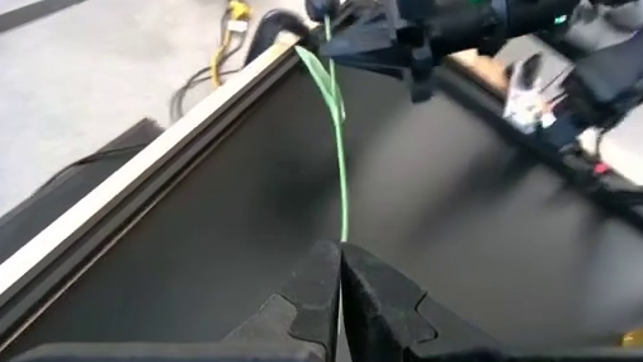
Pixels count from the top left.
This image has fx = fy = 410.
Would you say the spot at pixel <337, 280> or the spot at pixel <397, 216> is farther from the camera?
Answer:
The spot at pixel <397, 216>.
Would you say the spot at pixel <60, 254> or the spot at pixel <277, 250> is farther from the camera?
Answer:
The spot at pixel <277, 250>.
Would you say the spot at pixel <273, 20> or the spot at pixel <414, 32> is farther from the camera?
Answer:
The spot at pixel <273, 20>.
